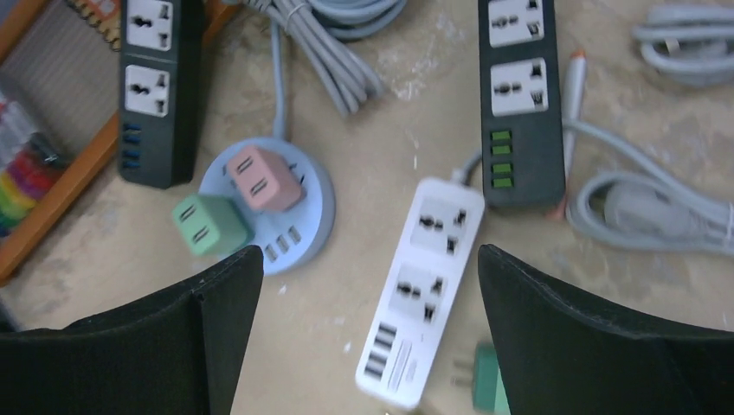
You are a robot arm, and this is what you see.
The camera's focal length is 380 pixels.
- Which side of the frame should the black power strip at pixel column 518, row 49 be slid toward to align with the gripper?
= left
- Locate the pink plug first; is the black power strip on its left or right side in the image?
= right
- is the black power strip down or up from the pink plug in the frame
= up
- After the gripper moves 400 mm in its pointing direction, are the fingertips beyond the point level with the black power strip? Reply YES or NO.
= YES
